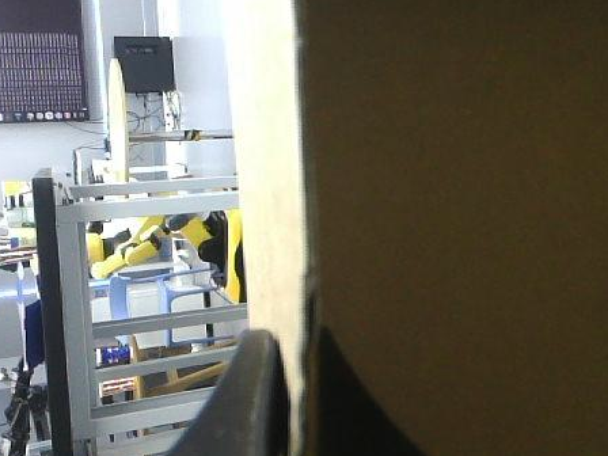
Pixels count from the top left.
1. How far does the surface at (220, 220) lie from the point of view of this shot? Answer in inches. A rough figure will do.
roughly 151 inches
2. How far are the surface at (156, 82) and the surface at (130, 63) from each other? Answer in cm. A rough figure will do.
roughly 31 centimetres
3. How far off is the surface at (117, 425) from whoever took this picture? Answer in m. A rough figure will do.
roughly 1.86 metres
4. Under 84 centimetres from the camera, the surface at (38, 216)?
no
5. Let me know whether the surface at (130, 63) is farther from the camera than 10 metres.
no
